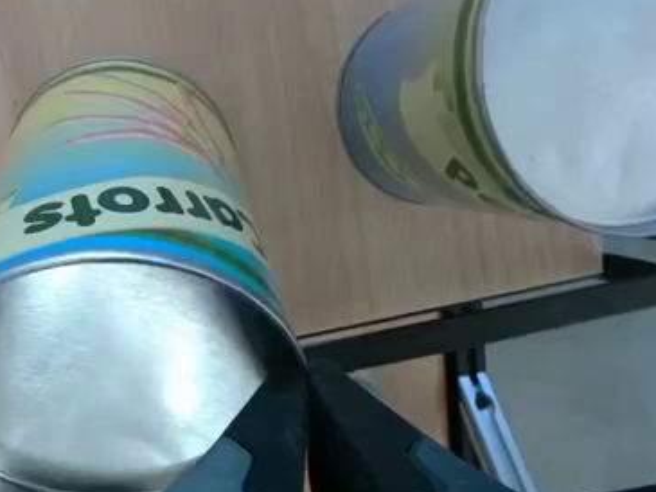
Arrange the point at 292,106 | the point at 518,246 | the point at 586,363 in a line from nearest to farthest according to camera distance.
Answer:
1. the point at 292,106
2. the point at 518,246
3. the point at 586,363

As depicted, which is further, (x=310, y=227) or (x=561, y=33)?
(x=310, y=227)

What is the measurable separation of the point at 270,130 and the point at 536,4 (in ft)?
0.329

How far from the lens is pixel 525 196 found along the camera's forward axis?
0.113m

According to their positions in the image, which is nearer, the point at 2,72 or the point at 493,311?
the point at 493,311

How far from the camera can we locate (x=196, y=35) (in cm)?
18.1

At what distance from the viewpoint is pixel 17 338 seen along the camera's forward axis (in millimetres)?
110

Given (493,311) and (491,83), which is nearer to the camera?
(491,83)

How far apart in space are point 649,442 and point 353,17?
151.2 cm

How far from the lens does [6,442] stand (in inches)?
4.32

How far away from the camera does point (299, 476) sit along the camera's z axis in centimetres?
6.2

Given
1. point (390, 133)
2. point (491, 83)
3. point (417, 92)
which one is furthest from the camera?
point (390, 133)

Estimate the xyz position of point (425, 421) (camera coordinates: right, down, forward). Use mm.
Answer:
(62, 115, 388)

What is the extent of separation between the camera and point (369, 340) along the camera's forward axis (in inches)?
7.72

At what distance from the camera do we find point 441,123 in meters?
0.123

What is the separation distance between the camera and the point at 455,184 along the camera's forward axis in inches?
5.28

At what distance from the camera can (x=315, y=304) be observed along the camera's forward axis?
8.01 inches

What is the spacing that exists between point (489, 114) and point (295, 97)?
97 mm

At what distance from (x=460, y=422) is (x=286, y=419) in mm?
332

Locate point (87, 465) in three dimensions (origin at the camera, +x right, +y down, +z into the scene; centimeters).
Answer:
(-5.1, 4.7, 11.4)

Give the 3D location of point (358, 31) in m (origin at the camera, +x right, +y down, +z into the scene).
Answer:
(0.009, -0.068, 0.193)

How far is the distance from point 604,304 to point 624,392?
1.325m
